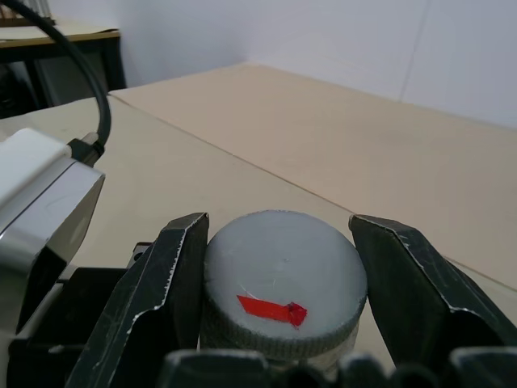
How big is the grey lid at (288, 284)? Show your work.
True size ≈ 4.2 cm
Edges: (205, 284), (366, 284)
Size in the image = 366 - 205 = 161 px
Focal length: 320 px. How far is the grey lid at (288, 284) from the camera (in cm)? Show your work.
Depth = focal length * true size / size in the image = 320 * 4.2 / 161 = 8.3 cm
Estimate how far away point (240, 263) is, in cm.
8.6
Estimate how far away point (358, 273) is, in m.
0.085
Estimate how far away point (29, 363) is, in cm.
10.2
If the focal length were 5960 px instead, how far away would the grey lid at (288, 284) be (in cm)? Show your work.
Depth = focal length * true size / size in the image = 5960 * 4.2 / 161 = 155.5 cm
